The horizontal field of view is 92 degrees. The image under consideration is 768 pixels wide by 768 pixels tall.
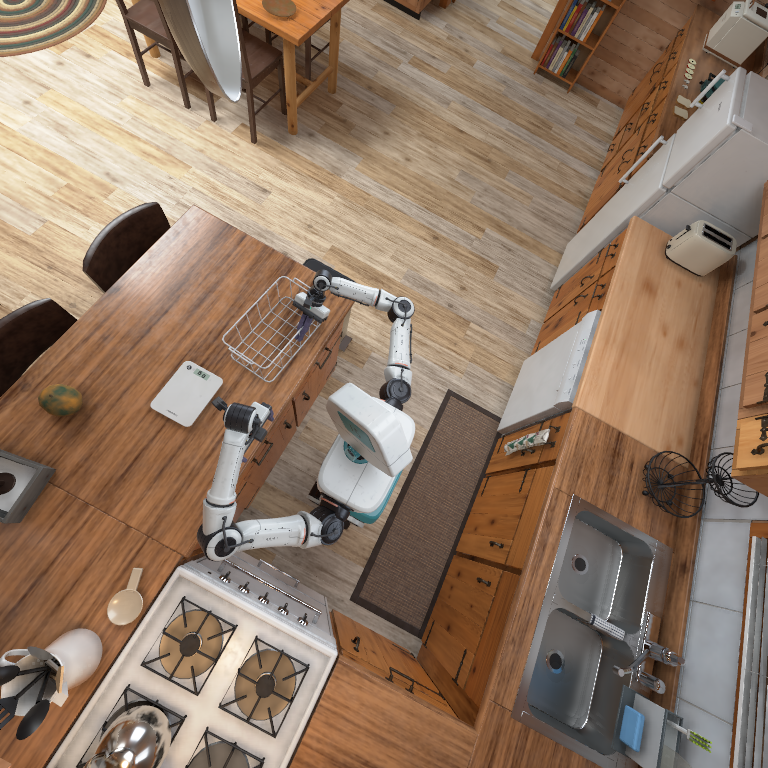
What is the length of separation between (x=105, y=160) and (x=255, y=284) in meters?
2.196

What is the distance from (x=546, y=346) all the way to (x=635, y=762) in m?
1.939

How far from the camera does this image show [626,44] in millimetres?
3701

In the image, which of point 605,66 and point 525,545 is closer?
point 525,545

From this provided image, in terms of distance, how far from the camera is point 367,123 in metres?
3.319

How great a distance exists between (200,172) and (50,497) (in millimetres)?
2571

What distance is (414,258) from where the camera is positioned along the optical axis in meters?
2.939

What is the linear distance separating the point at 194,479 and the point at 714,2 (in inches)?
216.17

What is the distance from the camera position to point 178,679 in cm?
114.6

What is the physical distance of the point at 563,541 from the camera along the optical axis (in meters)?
1.495

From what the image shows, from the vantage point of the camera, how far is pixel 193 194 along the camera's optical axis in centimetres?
274.8

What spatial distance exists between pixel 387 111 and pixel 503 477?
3.389 m

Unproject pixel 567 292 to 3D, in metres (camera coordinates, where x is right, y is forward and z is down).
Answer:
(1.328, 2.672, -0.662)

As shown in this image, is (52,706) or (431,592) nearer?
(52,706)

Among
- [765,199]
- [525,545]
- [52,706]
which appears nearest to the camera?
[52,706]

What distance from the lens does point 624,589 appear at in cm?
159.6

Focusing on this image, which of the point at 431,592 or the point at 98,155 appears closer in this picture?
the point at 431,592

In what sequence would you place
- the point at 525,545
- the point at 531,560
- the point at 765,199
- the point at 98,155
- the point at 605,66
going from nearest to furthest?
the point at 531,560
the point at 525,545
the point at 765,199
the point at 98,155
the point at 605,66

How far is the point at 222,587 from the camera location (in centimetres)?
125.0

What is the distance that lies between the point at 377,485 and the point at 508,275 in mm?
2541

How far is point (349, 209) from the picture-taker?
297.4 cm

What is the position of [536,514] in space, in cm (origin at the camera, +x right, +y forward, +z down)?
(66.0, 159.7, 56.4)

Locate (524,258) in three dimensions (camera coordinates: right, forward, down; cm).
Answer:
(120.1, 315.5, -107.3)
